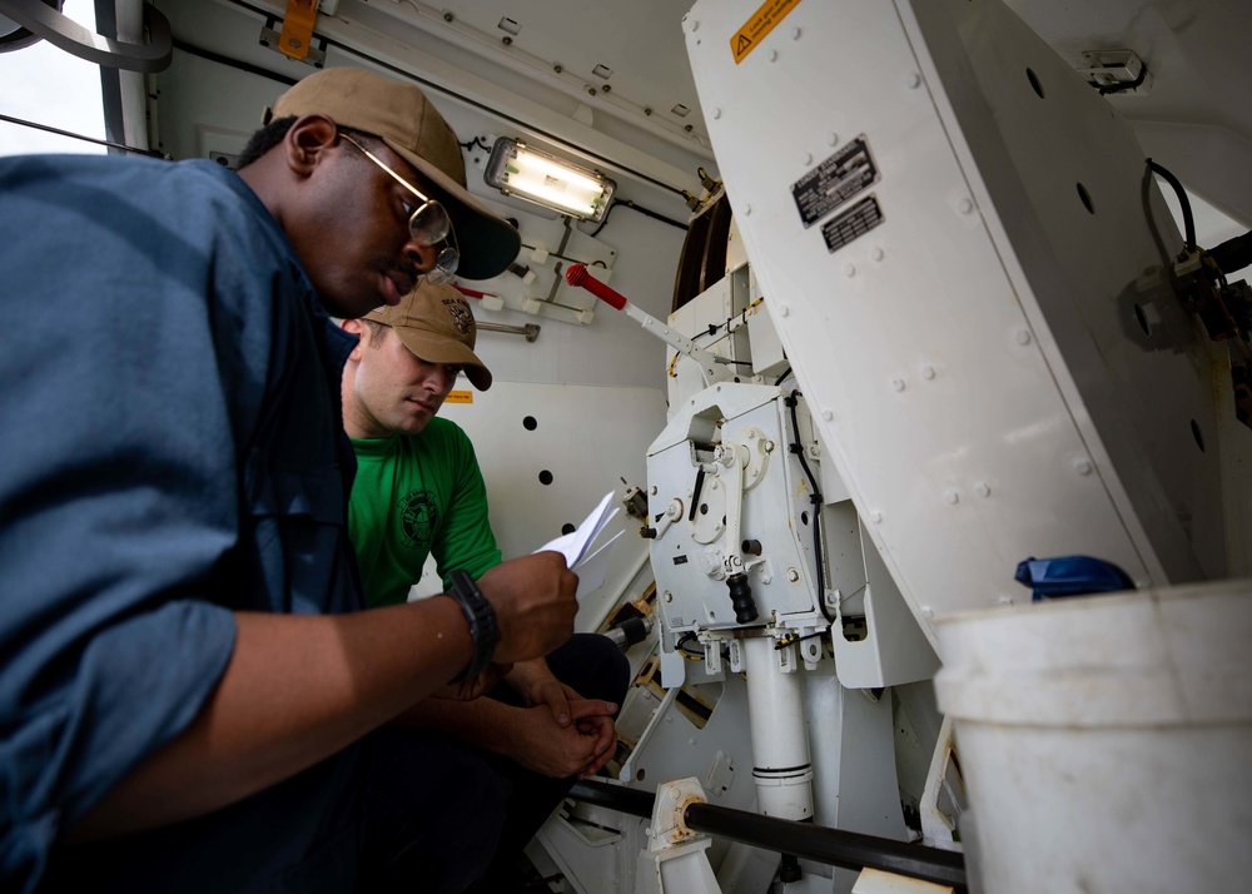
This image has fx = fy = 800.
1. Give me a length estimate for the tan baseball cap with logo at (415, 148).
10.5 inches
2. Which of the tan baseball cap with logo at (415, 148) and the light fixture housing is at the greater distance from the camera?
the light fixture housing
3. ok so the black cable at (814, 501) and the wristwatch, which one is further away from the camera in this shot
the black cable
